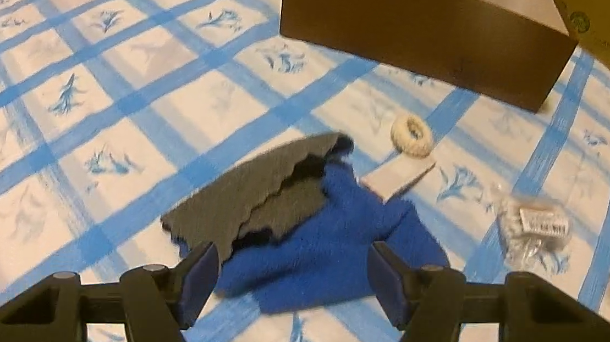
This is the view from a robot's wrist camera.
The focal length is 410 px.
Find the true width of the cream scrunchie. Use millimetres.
45 mm
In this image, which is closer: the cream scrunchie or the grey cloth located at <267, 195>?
The grey cloth is in front.
